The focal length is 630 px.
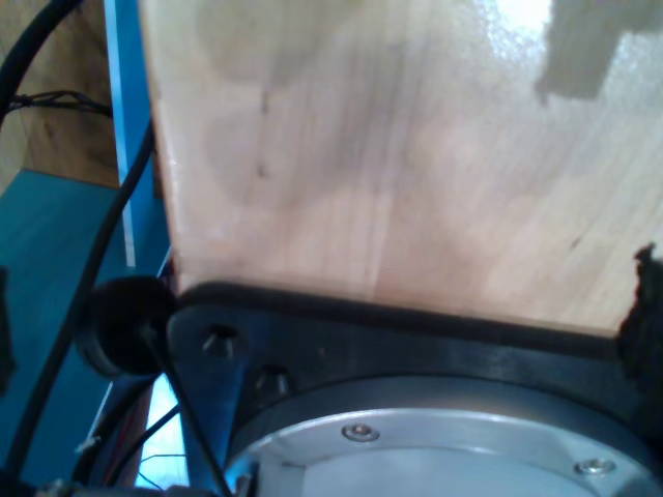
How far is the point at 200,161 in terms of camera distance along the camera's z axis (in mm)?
111

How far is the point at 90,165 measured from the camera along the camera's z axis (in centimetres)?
107.3

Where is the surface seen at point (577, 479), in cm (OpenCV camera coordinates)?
(5.8, 5.3, 14.7)

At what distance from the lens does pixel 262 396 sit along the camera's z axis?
0.150 meters

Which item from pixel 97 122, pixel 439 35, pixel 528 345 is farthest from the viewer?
pixel 97 122

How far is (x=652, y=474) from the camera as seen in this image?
14.5 centimetres

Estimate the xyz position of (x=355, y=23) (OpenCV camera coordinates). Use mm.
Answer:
(4, -33, 91)

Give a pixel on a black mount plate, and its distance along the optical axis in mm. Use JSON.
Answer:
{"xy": [435, 346], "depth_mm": 131}

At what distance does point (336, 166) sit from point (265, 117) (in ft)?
0.048

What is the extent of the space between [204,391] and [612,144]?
0.339ft

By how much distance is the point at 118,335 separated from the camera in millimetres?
141

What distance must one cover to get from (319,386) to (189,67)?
0.252ft

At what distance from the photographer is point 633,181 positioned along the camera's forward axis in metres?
0.106

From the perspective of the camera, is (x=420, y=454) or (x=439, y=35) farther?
(x=420, y=454)

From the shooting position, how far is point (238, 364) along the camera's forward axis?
0.143m

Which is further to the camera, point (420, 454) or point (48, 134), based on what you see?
point (48, 134)

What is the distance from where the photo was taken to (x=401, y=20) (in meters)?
0.091

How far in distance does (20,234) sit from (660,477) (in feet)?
3.404
